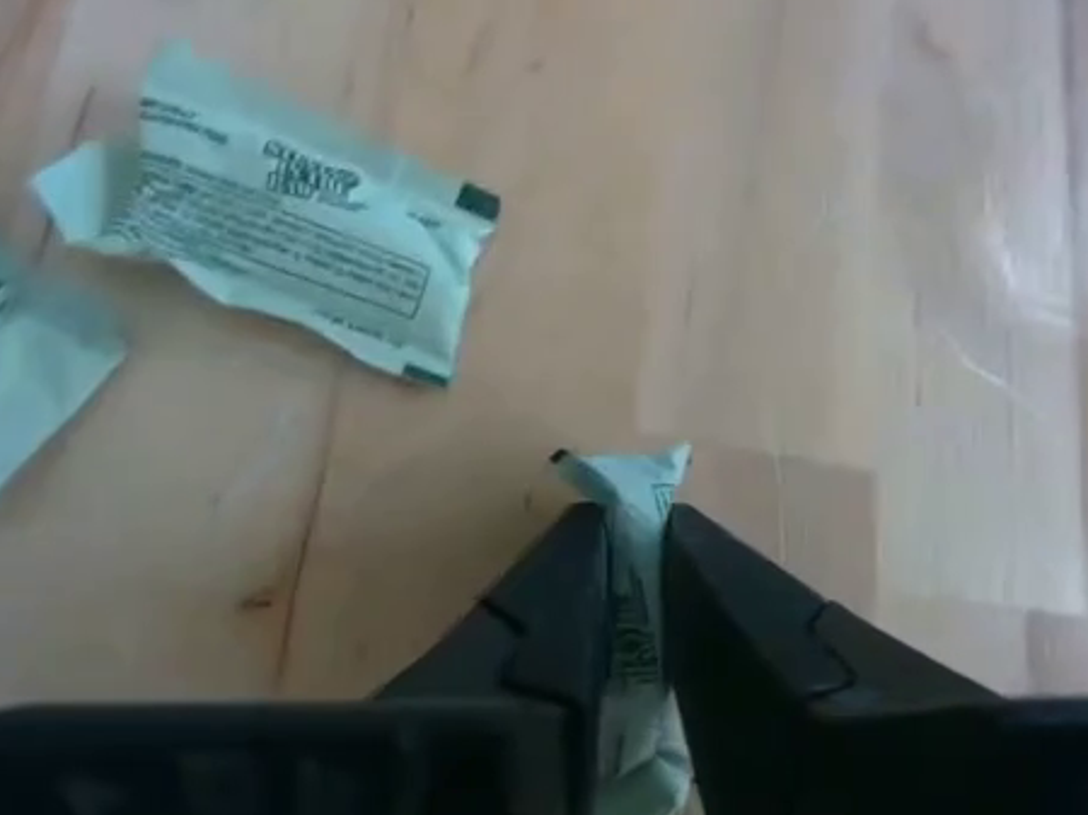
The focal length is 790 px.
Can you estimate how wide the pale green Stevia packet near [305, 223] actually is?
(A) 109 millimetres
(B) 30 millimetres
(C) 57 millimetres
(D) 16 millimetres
(B) 30 millimetres
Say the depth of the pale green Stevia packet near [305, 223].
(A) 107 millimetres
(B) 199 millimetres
(A) 107 millimetres
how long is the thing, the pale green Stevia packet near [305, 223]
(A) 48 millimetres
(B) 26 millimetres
(A) 48 millimetres
